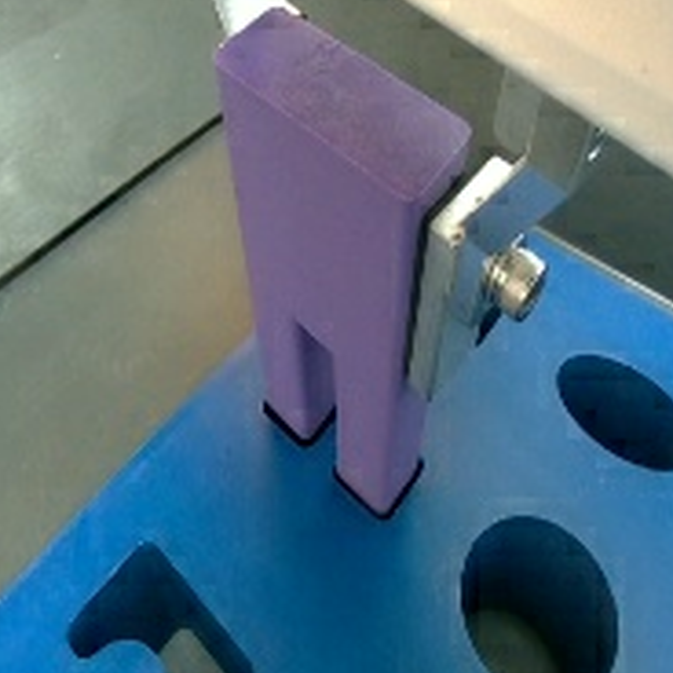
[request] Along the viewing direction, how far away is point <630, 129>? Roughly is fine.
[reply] 7 cm
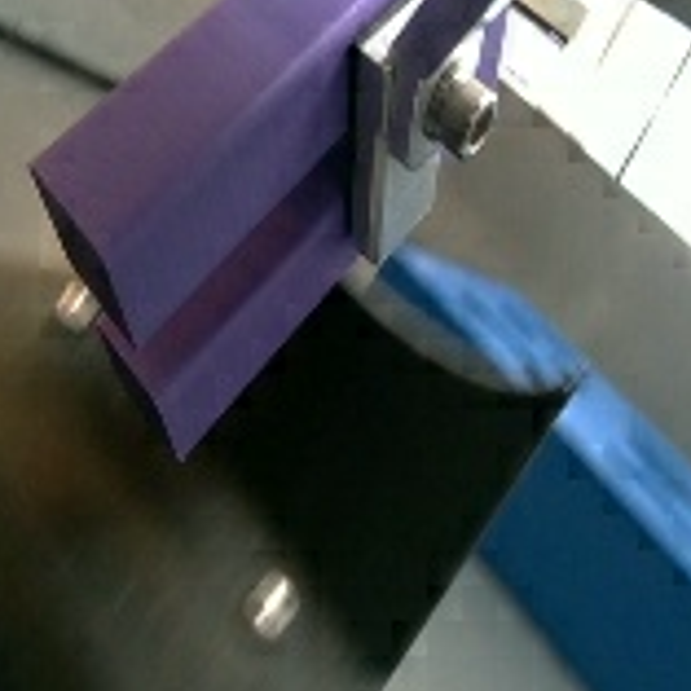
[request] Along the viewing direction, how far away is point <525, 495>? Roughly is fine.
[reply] 26 cm
